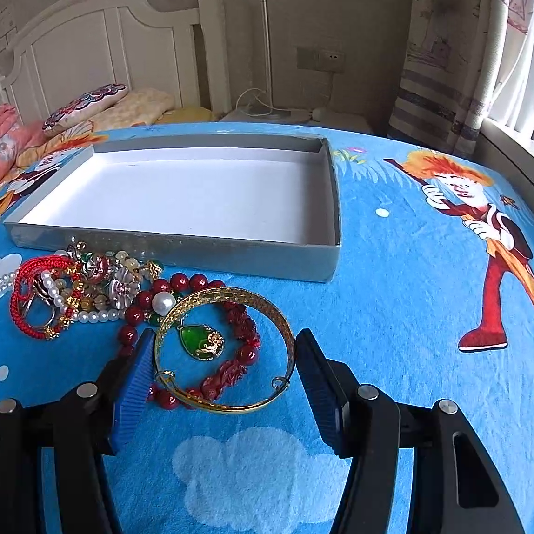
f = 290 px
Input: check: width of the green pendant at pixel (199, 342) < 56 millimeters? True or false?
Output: True
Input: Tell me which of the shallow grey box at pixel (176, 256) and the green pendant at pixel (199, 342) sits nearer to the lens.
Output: The green pendant
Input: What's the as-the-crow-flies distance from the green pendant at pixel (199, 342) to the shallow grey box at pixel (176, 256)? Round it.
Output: Roughly 6 centimeters
